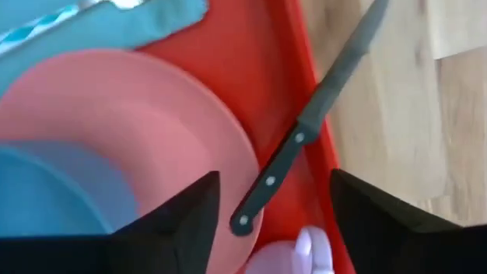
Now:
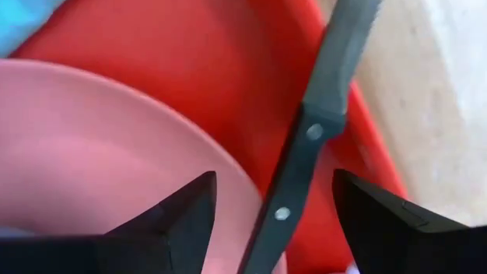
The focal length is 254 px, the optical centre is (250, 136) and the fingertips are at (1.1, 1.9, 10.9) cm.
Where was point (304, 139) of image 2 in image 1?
[292, 140]
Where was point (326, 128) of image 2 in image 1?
[306, 137]
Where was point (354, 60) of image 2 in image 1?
[329, 105]
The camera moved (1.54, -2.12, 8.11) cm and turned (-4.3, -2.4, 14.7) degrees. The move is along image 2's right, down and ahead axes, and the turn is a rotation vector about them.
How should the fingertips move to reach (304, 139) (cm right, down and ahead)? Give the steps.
Match in image 1: (292, 140)
Lens distortion: small
Corrected for the turn = (292, 140) rotated by (4.3, 2.4, -14.7) degrees = (300, 109)
Disparity in y = 109 - 139 = -30 px
Pixels from centre = 109 - 136 = -27 px
Depth = (focal length · move down - pixels from centre · move ahead) / disparity = (254 · (-2.12) - (-27) · 8.11) / (-30) = (-538.48 - (-218.97)) / (-30) = -319.51 / (-30) = 10.7 cm
Right of the camera = (x - centre x) · depth / focal length = (304 - 250) · 10.7 / 254 = 2.3 cm
Down from the camera = (y - centre y) · depth / focal length = (139 - 136) · 10.7 / 254 = 0.1 cm
Offset = (right, down, depth) - fingertips = (2.3, 0.1, 10.7) - (1.1, 1.9, 10.9) = (1.2, -1.8, -0.2) cm
Would closing now pinch that exact spot? maybe
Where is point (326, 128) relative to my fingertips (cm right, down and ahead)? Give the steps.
Match in image 1: (306, 137)
Lens distortion: small
Corrected for the turn = (306, 137) rotated by (4.3, 2.4, -14.7) degrees = (313, 102)
Disparity in y = 102 - 128 = -26 px
Pixels from centre = 102 - 136 = -34 px
Depth = (focal length · move down - pixels from centre · move ahead) / disparity = (254 · (-2.12) - (-34) · 8.11) / (-26) = (-538.48 - (-275.74)) / (-26) = -262.74 / (-26) = 10.1 cm
Right of the camera = (x - centre x) · depth / focal length = (326 - 250) · 10.1 / 254 = 3.0 cm
Down from the camera = (y - centre y) · depth / focal length = (128 - 136) · 10.1 / 254 = -0.3 cm
Offset = (right, down, depth) - fingertips = (3.0, -0.3, 10.1) - (1.1, 1.9, 10.9) = (1.9, -2.2, -0.8) cm
Would closing now pinch that exact spot? no
